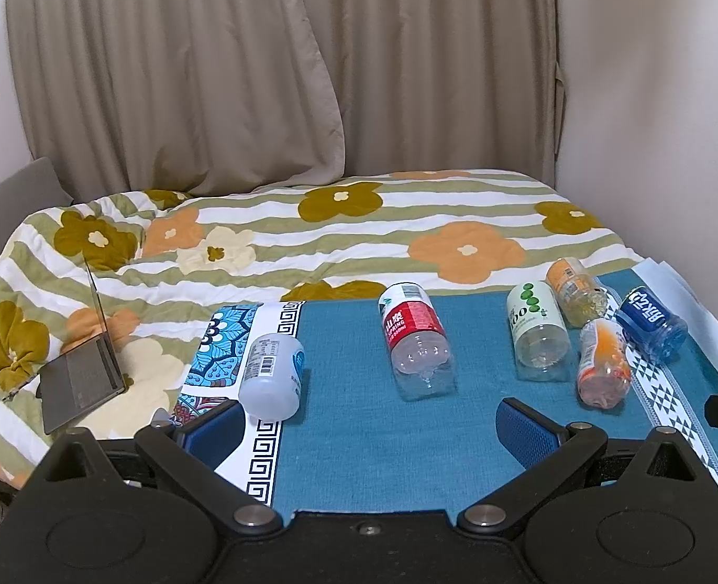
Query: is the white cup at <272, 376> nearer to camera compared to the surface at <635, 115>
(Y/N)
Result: Y
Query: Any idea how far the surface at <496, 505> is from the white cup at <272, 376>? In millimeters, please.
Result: 307
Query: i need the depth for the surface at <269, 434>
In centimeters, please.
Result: 35.7
